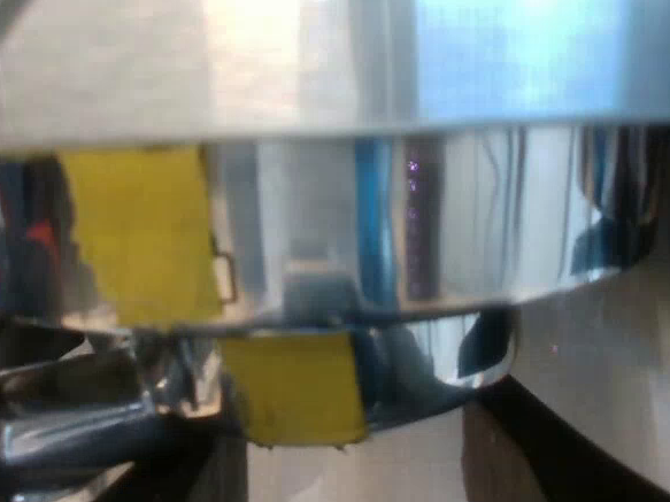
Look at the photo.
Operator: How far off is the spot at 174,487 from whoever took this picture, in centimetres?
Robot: 8.6 cm.
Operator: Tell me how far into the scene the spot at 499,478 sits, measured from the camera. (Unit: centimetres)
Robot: 9.8 cm.
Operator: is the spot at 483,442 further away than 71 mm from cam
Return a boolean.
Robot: True
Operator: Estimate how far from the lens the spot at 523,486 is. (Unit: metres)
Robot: 0.087 m.
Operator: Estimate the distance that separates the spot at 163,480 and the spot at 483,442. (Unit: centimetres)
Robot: 4.6 cm.
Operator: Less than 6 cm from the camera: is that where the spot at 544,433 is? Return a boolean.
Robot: False
